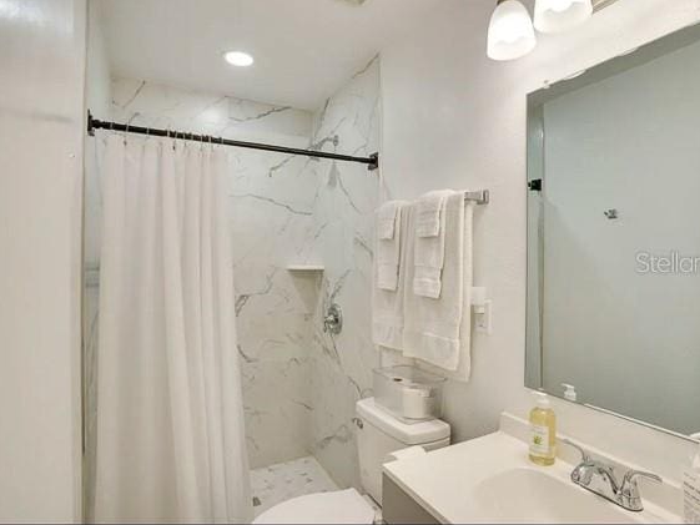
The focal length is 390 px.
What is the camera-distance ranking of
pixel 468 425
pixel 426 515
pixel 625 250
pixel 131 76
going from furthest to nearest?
1. pixel 131 76
2. pixel 468 425
3. pixel 625 250
4. pixel 426 515

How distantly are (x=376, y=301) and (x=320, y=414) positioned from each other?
3.02ft

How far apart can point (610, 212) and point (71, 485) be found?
4.09 feet

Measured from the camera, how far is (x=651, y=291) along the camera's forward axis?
3.10ft

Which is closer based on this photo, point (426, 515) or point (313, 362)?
point (426, 515)

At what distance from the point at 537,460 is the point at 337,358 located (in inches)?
50.0

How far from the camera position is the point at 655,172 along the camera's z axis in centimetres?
94

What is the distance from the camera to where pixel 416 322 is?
4.85 feet

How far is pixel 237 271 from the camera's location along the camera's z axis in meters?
2.26

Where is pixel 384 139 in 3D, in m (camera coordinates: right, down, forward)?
(0.17, -0.59, 1.87)

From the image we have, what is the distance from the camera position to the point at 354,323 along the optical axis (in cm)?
205

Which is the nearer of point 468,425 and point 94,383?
point 94,383

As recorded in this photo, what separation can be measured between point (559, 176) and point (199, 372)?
3.55 ft

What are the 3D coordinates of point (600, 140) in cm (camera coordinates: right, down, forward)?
(68, -33, 106)

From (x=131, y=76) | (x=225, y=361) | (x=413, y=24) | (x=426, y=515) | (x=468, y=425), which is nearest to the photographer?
(x=426, y=515)

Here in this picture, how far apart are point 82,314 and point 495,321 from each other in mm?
1121

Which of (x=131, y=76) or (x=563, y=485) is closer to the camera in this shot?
(x=563, y=485)

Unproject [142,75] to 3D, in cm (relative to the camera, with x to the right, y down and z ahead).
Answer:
(-112, -101, 213)

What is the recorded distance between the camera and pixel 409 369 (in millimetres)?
1594

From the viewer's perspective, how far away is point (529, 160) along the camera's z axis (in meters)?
1.19

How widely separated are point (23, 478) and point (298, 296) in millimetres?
1925

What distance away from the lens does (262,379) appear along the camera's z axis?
2269mm

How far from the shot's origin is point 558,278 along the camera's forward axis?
1147 millimetres
